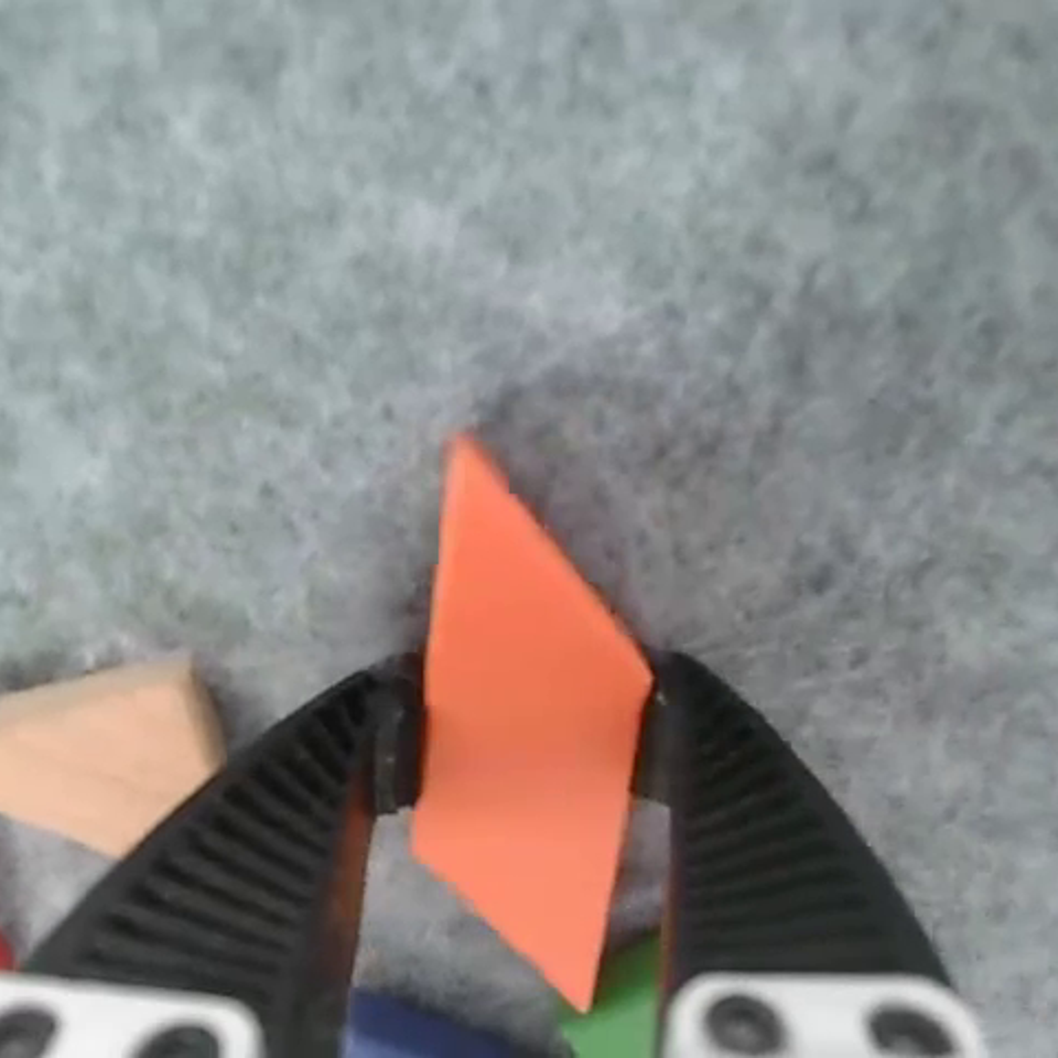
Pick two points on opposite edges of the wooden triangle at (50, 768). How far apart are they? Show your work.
True span ≈ 1.8 cm
Endpoints: (31, 689), (68, 839)
Span in the image = √((68 - 31)² + (839 - 689)²) = 154 px
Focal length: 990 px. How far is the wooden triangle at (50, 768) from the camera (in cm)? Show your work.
Depth = focal length × true span / span in the image = 990 × 1.8 / 154 = 11.6 cm
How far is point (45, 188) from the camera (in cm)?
9.6
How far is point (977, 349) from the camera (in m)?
0.105
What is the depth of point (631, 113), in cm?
9.5
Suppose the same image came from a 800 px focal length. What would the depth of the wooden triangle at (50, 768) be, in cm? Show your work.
Depth = focal length × true span / span in the image = 800 × 1.8 / 154 = 9.4 cm
